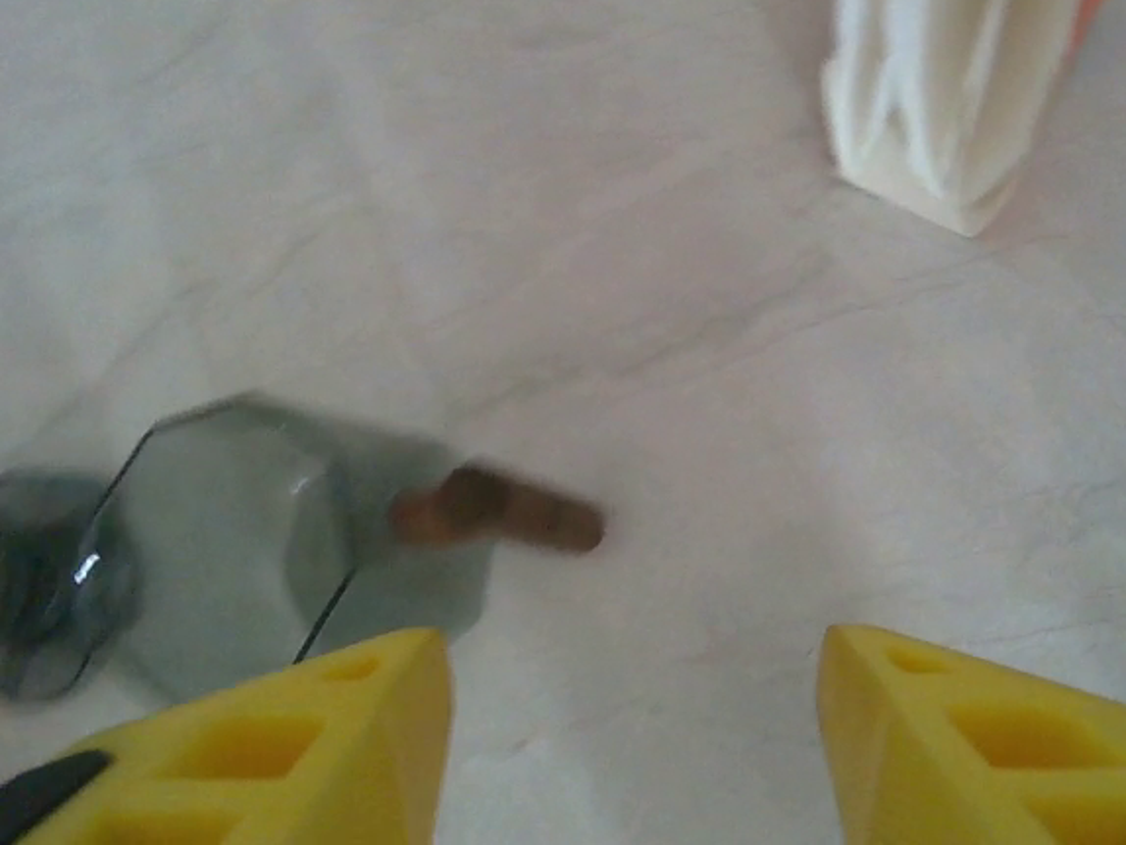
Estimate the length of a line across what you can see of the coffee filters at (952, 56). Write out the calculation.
Physical size ≈ 6.6 cm
Edges: (833, 40), (1061, 72)
Size in pixels = √((1061 − 833)² + (72 − 40)²) = 230 px
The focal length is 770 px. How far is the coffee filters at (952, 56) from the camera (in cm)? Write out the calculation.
Distance = focal length × physical size ÷ size in pixels = 770 × 6.6 ÷ 230 = 22.1 cm
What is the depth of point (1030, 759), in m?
0.071
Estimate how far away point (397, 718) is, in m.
0.074
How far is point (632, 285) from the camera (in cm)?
29.8
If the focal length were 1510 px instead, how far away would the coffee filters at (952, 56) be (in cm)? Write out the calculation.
Distance = focal length × physical size ÷ size in pixels = 1510 × 6.6 ÷ 230 = 43.3 cm
